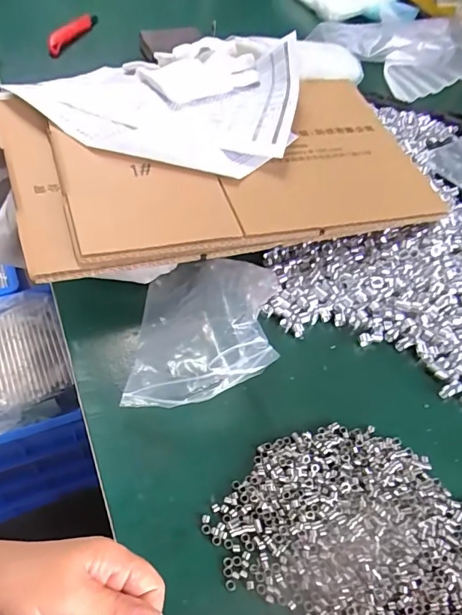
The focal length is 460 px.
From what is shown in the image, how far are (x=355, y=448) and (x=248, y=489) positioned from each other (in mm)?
106

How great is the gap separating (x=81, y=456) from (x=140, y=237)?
60.8 centimetres

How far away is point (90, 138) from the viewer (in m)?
0.541

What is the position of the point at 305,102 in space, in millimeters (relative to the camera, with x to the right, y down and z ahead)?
(90, -249, 636)

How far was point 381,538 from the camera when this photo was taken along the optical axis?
0.354 m

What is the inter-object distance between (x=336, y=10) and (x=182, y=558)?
3.111ft

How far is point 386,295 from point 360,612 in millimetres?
315

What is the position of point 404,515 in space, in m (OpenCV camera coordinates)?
(0.144, 0.174, 0.371)

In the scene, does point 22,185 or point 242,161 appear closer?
point 22,185

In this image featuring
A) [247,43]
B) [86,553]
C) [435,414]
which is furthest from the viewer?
[247,43]

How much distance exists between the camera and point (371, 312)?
1.671ft

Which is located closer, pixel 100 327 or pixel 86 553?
pixel 86 553

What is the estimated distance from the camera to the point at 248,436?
0.404 m

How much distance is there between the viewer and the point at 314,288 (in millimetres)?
514

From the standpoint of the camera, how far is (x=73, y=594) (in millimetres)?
237

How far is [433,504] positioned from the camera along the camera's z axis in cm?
38.3

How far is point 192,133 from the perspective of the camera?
0.563 meters

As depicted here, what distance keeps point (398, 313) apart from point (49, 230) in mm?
370

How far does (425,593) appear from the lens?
333 mm

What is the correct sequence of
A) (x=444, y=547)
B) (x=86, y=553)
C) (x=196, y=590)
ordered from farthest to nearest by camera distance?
(x=444, y=547) → (x=196, y=590) → (x=86, y=553)

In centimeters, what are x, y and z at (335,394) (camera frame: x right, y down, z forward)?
(10.0, 8.8, 44.9)

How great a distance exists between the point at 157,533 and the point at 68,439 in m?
0.519

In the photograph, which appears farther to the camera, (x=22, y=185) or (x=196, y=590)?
(x=22, y=185)
